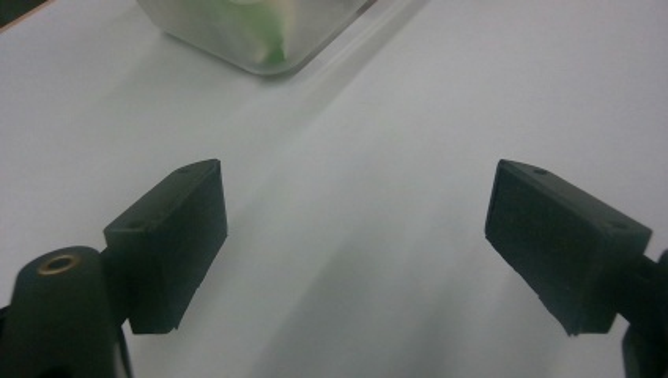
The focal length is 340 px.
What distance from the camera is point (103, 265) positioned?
0.217 ft

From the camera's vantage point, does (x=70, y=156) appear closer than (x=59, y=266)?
No

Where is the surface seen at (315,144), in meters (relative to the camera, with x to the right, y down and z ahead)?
(-0.009, -0.022, 0.168)

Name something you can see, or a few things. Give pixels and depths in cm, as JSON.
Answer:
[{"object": "bin", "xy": [260, 37], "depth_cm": 16.9}]

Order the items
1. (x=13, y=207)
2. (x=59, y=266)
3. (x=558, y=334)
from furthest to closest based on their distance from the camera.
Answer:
(x=13, y=207) → (x=558, y=334) → (x=59, y=266)

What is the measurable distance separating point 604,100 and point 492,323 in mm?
122

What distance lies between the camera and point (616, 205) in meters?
0.13

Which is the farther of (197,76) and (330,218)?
(197,76)

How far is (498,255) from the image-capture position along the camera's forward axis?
12.7 centimetres

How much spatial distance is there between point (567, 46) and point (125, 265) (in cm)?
22.1

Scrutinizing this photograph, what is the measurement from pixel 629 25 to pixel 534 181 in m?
0.17

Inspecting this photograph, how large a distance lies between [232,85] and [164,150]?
5.5 centimetres

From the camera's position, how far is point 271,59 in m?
0.18

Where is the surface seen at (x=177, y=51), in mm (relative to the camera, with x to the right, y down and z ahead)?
(-107, -94, 231)

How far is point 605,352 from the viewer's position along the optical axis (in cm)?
10.6

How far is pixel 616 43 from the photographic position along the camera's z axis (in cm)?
17.7

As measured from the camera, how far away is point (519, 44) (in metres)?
0.19

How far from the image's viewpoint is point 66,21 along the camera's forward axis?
278 mm
